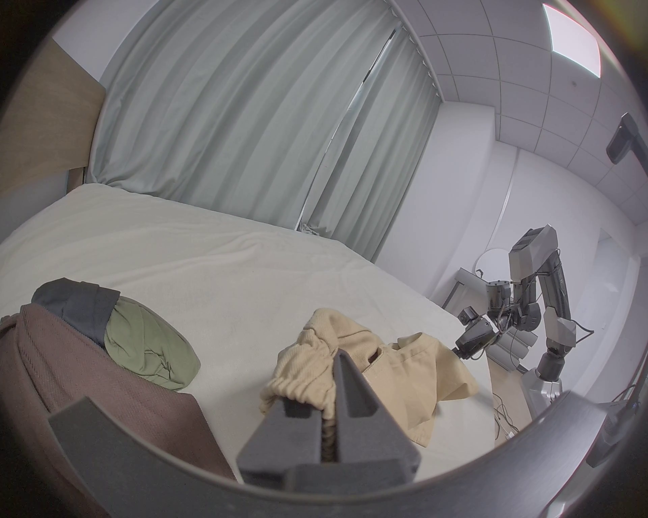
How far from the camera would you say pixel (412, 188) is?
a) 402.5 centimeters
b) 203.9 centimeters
b
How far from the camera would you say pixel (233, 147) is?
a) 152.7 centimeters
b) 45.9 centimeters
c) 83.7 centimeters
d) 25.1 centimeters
c
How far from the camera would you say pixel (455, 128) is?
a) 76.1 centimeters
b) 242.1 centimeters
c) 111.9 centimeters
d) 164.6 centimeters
d
